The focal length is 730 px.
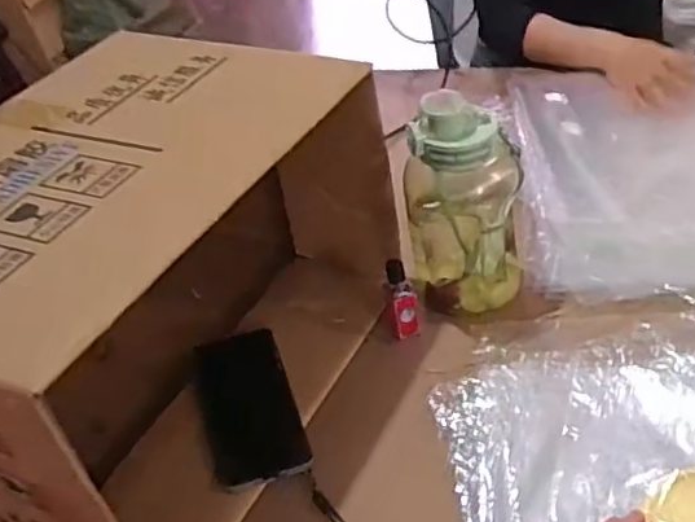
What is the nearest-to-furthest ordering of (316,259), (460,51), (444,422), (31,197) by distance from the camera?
1. (31,197)
2. (444,422)
3. (316,259)
4. (460,51)

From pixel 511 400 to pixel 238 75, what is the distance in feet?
1.18

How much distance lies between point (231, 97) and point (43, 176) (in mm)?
159

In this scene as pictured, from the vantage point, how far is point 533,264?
0.76 m

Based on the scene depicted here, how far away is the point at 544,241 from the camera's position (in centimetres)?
77.3

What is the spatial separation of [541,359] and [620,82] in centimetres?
50.3

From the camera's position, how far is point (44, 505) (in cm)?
53.2

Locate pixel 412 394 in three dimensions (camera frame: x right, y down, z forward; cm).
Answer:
(6.1, 12.2, 65.1)

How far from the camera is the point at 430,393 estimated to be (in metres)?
0.65

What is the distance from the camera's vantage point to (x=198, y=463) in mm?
623

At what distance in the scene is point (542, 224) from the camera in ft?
2.59

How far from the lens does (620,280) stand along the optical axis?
0.71m

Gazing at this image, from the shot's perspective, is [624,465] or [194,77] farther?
[194,77]

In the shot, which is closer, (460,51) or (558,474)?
(558,474)

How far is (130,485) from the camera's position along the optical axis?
609mm

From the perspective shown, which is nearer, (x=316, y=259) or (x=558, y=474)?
(x=558, y=474)

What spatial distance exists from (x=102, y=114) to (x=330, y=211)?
23.7 centimetres

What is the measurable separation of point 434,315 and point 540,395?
6.81 inches

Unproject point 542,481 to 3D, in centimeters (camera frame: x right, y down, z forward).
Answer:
(15.8, 17.7, 55.7)

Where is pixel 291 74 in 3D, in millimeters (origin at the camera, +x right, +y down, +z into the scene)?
(-44, -161, 676)

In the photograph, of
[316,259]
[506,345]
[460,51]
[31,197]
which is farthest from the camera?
[460,51]

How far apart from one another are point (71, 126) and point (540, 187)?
1.592ft

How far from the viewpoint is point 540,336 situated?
68.2 centimetres
